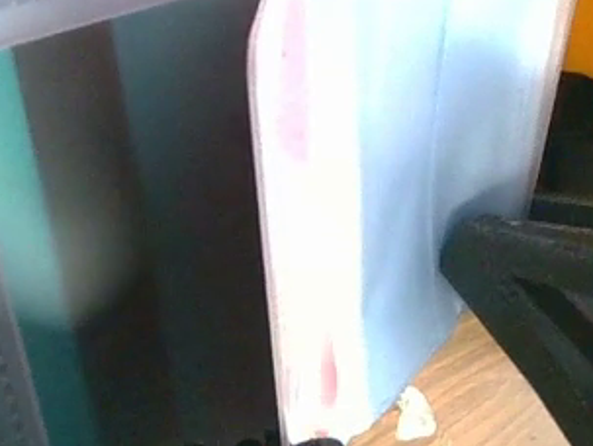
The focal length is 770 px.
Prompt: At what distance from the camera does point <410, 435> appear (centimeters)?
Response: 19.3 cm.

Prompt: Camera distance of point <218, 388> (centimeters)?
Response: 10.1 cm.

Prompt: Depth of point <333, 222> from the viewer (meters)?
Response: 0.116 m.

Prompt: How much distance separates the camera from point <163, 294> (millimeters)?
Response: 89 mm.

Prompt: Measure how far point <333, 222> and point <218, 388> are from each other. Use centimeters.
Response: 3.1 cm.

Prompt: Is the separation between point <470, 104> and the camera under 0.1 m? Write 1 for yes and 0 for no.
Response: 0

